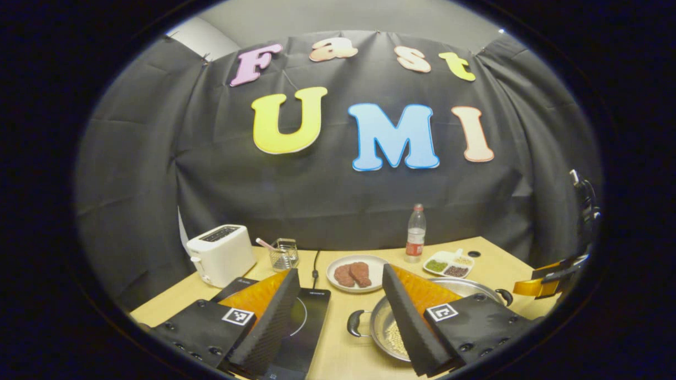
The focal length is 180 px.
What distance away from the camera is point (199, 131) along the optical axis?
0.694m

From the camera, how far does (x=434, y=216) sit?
680 mm

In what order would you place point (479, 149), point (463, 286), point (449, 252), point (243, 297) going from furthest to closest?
point (479, 149) → point (449, 252) → point (463, 286) → point (243, 297)

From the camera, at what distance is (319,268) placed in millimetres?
576

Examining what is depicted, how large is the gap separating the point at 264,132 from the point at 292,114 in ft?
0.497

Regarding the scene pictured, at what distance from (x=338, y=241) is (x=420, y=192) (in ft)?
1.386

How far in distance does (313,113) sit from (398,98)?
391mm

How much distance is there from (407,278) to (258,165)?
0.748 metres

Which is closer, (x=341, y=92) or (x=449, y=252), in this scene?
(x=449, y=252)

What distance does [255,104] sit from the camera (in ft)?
2.250

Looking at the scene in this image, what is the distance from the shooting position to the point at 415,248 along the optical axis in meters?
0.554

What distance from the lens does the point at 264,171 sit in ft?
2.351

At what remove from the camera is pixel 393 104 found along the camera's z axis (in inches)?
26.71

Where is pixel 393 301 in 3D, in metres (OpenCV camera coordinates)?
(0.040, 0.089, 0.098)

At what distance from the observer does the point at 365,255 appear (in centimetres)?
60.0

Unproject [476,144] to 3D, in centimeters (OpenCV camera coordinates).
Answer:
(67.1, -25.1, 63.5)

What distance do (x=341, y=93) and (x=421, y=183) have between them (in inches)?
22.12

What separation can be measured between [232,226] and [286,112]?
59.4 centimetres

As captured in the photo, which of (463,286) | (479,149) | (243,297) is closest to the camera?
(243,297)

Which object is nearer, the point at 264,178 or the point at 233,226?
the point at 233,226

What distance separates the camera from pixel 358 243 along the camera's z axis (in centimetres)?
72.9

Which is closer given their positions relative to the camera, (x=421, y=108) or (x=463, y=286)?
(x=463, y=286)

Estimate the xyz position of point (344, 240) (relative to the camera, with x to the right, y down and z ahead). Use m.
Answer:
(0.028, 0.247, 0.733)
